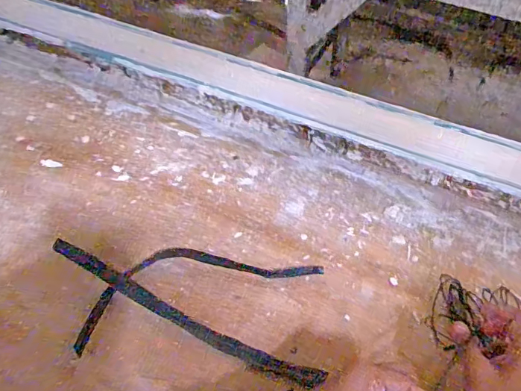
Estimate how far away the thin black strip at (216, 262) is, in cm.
51.5
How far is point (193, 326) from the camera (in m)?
0.459
